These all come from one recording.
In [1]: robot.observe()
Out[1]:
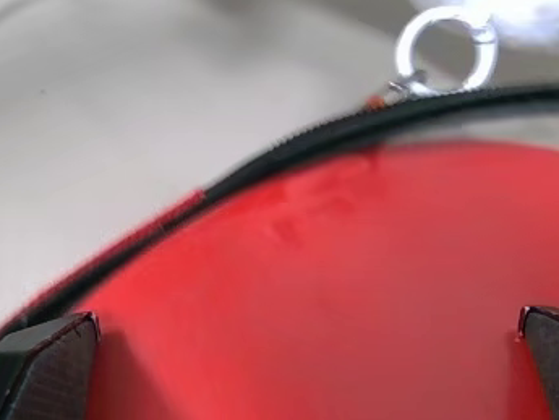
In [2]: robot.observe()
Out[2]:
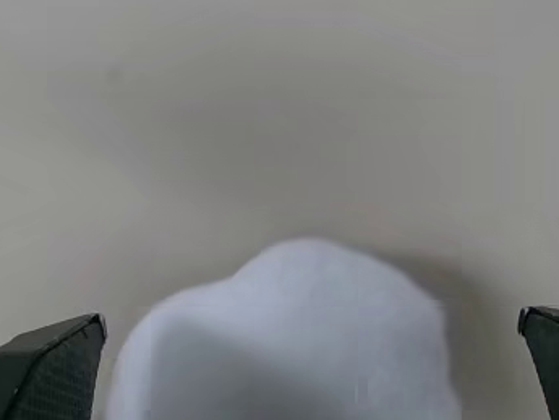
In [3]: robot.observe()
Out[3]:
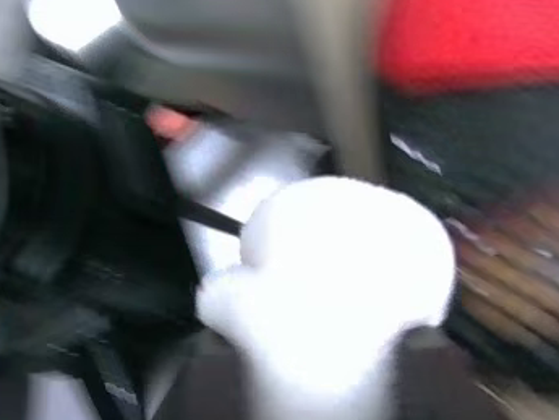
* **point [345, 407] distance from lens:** 8 centimetres
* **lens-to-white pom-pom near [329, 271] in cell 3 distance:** 8 centimetres
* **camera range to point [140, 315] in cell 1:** 11 centimetres
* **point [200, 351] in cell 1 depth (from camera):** 10 centimetres
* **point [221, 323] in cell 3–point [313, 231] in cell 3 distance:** 2 centimetres
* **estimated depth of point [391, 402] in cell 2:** 11 centimetres
